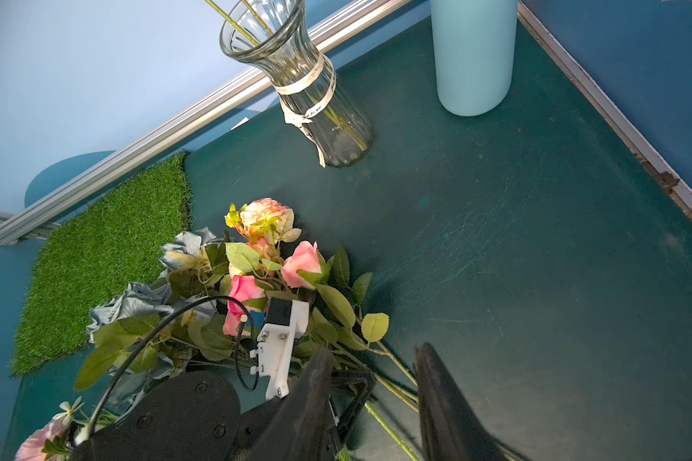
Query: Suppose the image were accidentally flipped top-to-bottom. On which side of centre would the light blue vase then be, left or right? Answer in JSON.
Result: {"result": "right"}
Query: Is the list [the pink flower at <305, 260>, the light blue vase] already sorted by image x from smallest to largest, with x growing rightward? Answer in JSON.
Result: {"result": "yes"}
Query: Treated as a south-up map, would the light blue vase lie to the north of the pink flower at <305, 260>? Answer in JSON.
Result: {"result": "no"}
